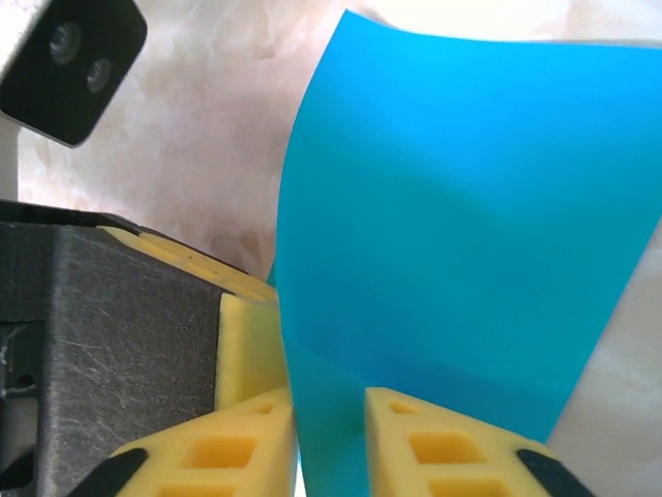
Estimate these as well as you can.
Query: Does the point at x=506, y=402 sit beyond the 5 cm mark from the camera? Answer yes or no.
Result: yes
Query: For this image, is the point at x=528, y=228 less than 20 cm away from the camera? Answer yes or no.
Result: yes
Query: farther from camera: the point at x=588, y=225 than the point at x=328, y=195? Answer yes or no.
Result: no
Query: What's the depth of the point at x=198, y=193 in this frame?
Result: It's about 16.6 cm away.
